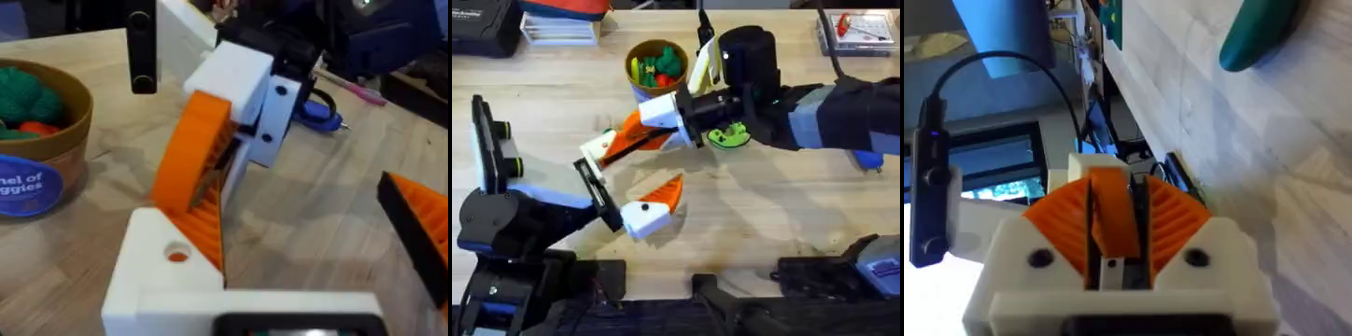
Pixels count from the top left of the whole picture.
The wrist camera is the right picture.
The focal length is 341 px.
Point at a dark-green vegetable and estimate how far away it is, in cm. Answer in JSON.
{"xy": [1267, 33], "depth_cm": 23.3}
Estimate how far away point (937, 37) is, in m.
3.228
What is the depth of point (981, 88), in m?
3.597
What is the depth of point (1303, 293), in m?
0.279
